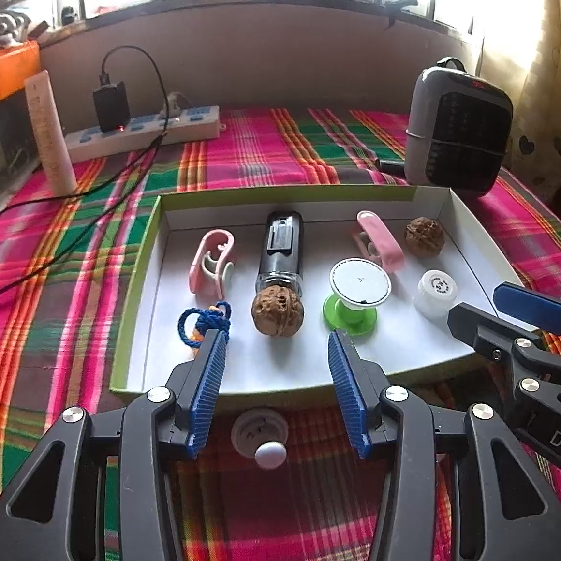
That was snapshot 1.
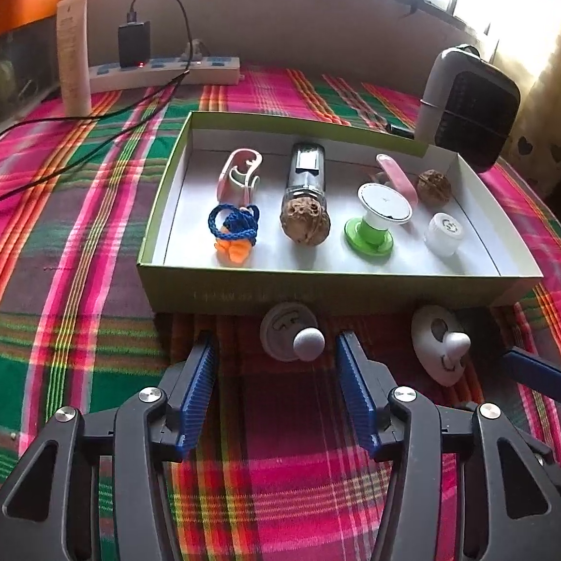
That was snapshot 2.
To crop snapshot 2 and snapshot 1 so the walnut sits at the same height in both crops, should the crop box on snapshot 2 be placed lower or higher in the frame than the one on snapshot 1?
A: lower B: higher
B
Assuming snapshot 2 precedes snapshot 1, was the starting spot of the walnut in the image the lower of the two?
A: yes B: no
B
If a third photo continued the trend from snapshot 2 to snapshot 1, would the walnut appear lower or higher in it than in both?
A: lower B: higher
A
